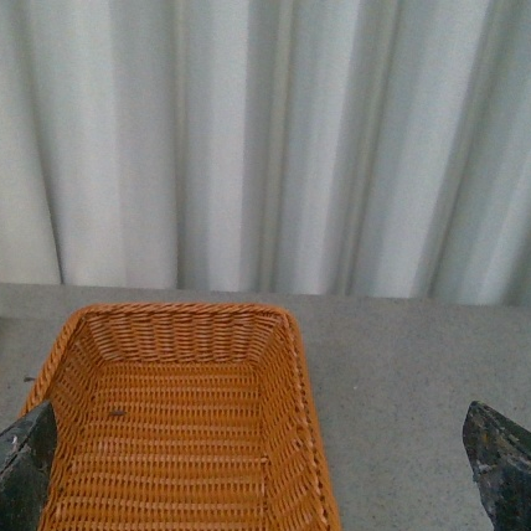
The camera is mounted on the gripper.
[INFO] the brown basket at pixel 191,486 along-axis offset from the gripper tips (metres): 0.20
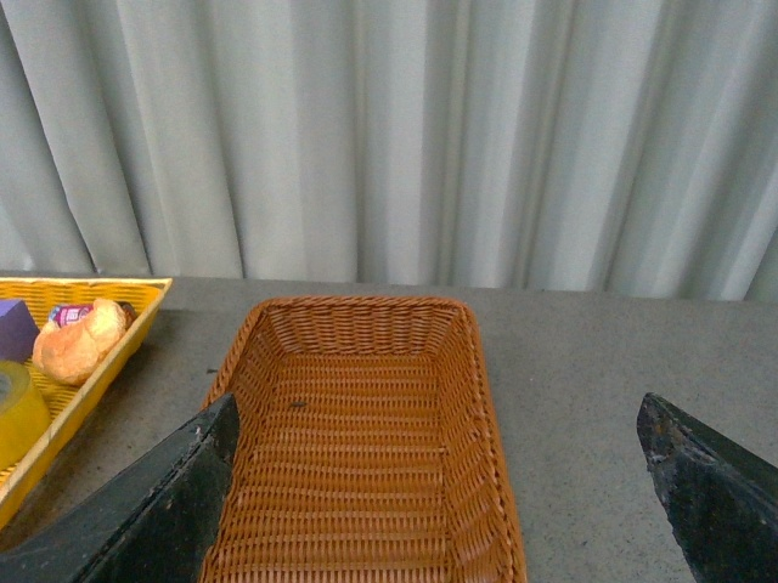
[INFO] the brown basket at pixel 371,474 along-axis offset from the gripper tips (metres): 0.21
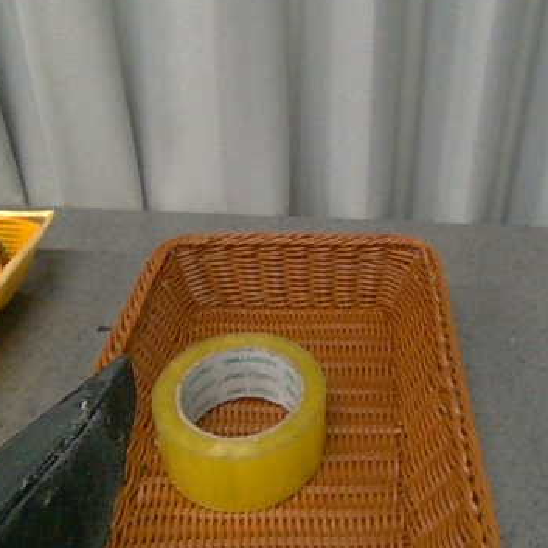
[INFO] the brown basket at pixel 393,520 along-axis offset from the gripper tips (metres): 0.16
